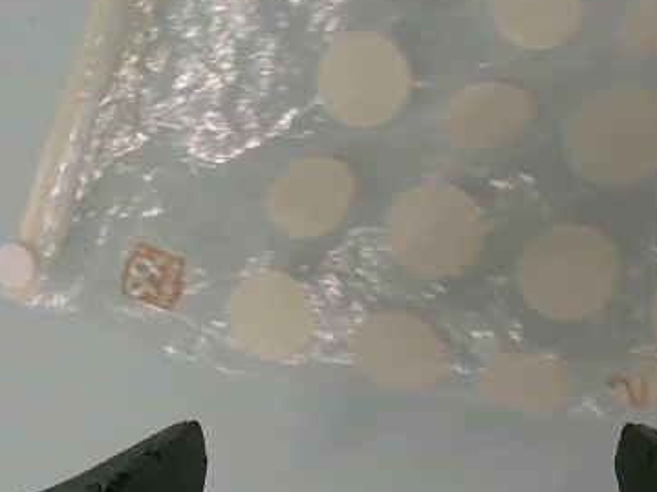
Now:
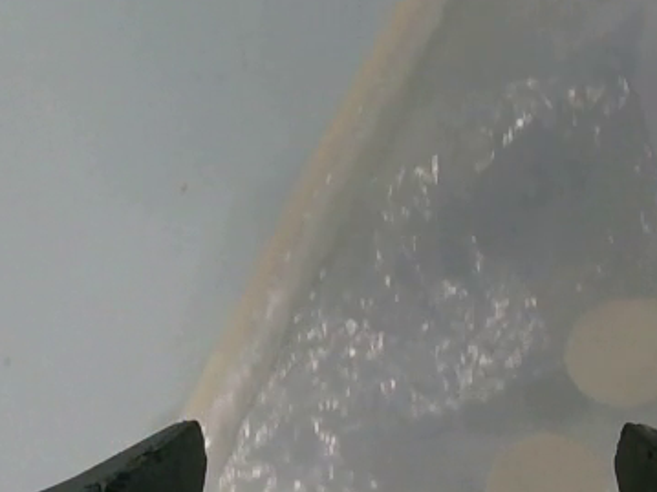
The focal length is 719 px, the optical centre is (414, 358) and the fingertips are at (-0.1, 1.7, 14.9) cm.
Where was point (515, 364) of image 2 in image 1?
[281, 101]
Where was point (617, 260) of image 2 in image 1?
out of view
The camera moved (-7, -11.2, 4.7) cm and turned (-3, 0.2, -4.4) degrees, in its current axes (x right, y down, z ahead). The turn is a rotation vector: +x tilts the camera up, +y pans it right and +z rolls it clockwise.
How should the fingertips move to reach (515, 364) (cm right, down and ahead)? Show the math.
Match in image 1: (281, 101)
Lens distortion: small
Corrected for the turn = (281, 101) rotated by (3, -0.2, 4.4) degrees = (298, 48)
Shift in y = 48 - 364 = -316 px
Pixels from centre = 48 - 358 = -310 px
Depth = (focal length * move down - pixels from centre * move ahead) / shift = (719 * (-11.2) - (-310) * 4.7) / (-316) = (-8052.8 - (-1457)) / (-316) = -6595.8 / (-316) = 20.9 cm
Right of the camera = (x - centre x) * depth / focal length = (515 - 414) * 20.9 / 719 = 2.9 cm
Down from the camera = (y - centre y) * depth / focal length = (364 - 358) * 20.9 / 719 = 0.2 cm
Offset = (right, down, depth) - fingertips = (2.9, 0.2, 20.9) - (-0.1, 1.7, 14.9) = (3.0, -1.5, 6.0) cm
If I closed now, would that point be between the fingertips? no
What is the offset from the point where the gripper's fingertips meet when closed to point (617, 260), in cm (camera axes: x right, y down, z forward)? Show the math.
Match in image 1: out of view, so can't triangulate
Depth by eye ~ 19.5 cm
Right of the camera = (x - centre x) * depth / focal length = (617 - 414) * 19.5 / 719 = 5.5 cm
Down from the camera = (y - centre y) * depth / focal length = (260 - 358) * 19.5 / 719 = -2.7 cm
Offset = (right, down, depth) - fingertips = (5.5, -2.7, 19.5) - (-0.1, 1.7, 14.9) = (5.6, -4.4, 4.6) cm
If I closed now, would that point be between the fingertips? no
